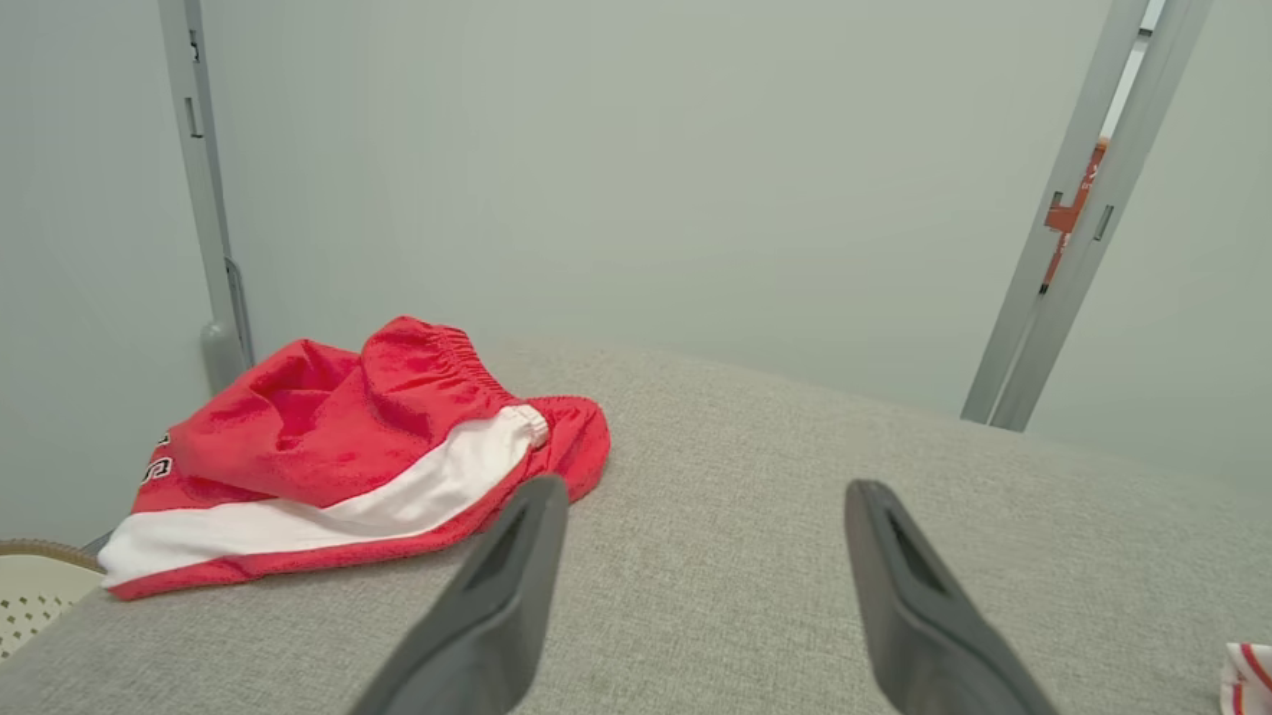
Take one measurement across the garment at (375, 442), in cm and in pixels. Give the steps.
Actual size ≈ 21.6 cm
Endpoints: (137, 496), (580, 397)
Size in pixels = √((580 - 137)² + (496 - 397)²) = 454 px
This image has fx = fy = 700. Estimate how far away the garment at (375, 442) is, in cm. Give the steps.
Distance from the camera = focal length · actual size / size in pixels = 700 · 21.6 / 454 = 33.3 cm
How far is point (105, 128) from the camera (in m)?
0.579
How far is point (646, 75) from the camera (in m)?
0.744
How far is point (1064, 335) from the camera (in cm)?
77.1
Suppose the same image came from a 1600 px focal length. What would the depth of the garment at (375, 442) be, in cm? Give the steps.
Distance from the camera = focal length · actual size / size in pixels = 1600 · 21.6 / 454 = 76.1 cm
